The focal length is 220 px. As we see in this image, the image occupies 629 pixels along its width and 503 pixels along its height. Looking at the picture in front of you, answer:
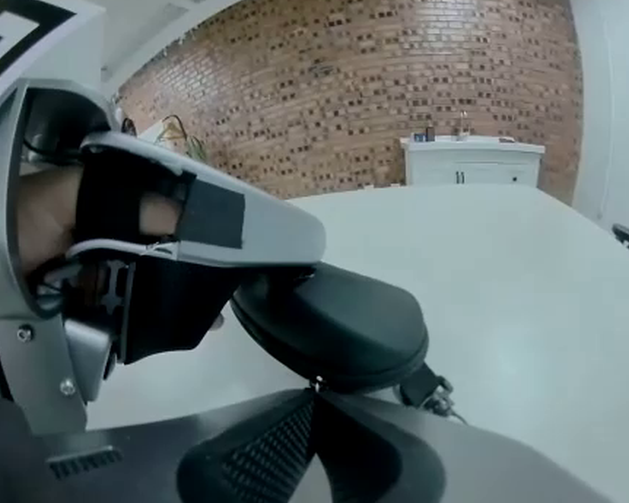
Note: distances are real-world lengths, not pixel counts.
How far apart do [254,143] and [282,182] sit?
468 millimetres

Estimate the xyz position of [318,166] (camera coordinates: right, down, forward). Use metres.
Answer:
(0.040, -0.785, 2.015)

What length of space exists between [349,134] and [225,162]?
50.54 inches

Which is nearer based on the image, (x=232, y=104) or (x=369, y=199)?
(x=369, y=199)

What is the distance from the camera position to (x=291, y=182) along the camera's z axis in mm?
2157

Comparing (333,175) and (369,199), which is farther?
(333,175)

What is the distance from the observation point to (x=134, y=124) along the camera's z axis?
2.165 m

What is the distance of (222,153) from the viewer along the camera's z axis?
85.02 inches

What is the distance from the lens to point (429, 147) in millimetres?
1289

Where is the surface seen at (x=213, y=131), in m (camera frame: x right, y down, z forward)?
(-1.012, -1.244, 2.055)

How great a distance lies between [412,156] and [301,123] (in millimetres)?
1026

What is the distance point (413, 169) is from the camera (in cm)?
140.7

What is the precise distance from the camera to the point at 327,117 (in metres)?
1.779

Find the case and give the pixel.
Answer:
(333, 324)

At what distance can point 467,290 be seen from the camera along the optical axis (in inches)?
7.30

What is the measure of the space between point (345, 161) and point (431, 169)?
795 millimetres

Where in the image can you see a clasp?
(435, 391)

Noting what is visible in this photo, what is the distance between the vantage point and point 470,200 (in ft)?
1.123

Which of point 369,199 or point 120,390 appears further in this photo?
point 369,199
